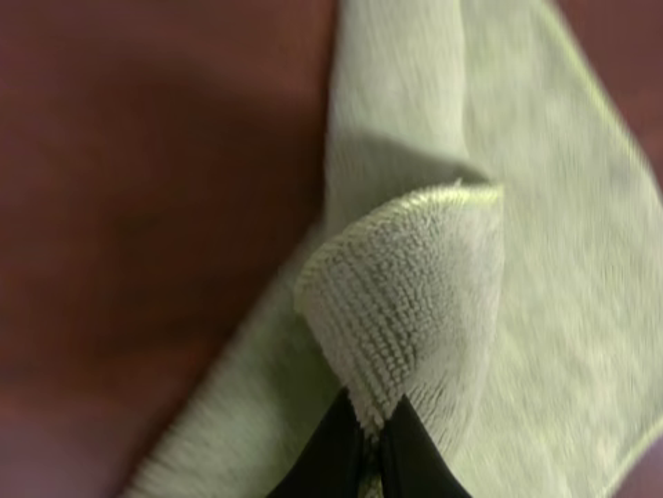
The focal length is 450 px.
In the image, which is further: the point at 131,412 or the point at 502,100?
the point at 502,100

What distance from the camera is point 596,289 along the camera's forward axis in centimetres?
19.5

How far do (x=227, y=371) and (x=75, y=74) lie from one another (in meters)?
0.11

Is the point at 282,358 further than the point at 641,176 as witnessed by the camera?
No

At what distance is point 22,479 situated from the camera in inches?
5.17

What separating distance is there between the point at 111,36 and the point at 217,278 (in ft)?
0.30

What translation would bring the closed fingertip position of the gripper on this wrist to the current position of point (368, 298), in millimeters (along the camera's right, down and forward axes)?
(3, -21, 25)

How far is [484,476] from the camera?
16.3 cm

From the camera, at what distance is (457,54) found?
187mm

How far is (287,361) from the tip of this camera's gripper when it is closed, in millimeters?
64

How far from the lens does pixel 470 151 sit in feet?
0.61

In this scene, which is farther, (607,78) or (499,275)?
(607,78)

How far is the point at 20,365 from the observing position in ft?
0.45

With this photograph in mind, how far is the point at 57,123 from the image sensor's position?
5.93 inches

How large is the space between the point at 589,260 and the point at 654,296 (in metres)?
0.04

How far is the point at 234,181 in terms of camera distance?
16.3 centimetres

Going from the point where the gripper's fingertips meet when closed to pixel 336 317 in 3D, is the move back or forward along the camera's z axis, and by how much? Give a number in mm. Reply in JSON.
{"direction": "forward", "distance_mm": 24}

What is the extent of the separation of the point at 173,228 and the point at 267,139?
0.05m

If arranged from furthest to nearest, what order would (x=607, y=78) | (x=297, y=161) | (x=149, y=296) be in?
(x=607, y=78)
(x=297, y=161)
(x=149, y=296)

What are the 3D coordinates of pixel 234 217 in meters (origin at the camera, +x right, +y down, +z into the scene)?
(-0.034, -0.011, 0.160)

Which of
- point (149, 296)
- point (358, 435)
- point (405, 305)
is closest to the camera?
point (358, 435)

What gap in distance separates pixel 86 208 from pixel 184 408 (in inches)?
2.79

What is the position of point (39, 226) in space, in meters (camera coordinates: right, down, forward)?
(-0.089, -0.007, 0.144)

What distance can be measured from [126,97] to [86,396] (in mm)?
97

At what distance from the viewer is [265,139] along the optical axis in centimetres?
16.9

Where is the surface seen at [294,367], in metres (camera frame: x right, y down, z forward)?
(-0.012, 0.041, 0.155)

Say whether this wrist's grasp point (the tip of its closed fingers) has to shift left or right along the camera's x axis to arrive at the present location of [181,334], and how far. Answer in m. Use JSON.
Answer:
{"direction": "left", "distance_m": 0.055}
